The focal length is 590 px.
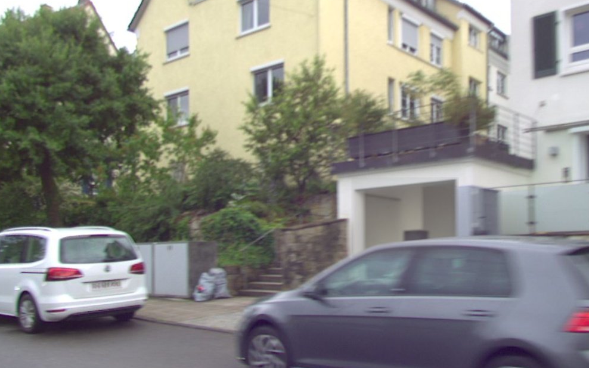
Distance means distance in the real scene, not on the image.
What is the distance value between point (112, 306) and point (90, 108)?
10153 millimetres

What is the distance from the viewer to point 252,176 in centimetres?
1692

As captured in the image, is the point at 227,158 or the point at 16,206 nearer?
the point at 227,158

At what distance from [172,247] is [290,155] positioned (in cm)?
459

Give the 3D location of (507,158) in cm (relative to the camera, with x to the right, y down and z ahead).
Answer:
(465, -53, 1273)

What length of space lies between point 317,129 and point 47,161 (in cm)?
1006

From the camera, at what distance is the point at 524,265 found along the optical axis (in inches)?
166

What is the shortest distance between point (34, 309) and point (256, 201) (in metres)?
7.27

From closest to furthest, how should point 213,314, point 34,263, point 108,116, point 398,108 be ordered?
point 34,263 < point 213,314 < point 398,108 < point 108,116

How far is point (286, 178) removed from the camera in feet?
69.2

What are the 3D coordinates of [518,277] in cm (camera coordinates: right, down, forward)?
(163, 66, 419)

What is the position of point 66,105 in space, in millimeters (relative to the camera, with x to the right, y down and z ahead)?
(-6788, -2259, 18665)

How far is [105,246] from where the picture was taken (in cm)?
1121

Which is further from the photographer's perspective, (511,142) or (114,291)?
(511,142)

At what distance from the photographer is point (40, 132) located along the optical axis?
58.6ft

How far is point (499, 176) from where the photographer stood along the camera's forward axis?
502 inches

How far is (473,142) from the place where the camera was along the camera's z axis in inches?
460

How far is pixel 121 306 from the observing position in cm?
1004

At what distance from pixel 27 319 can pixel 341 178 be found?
9.90 meters

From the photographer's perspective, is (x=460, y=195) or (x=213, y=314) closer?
(x=460, y=195)

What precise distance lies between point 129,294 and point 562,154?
9737 mm

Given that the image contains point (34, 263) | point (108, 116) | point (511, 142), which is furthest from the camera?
point (108, 116)

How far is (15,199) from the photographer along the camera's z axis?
25.5m
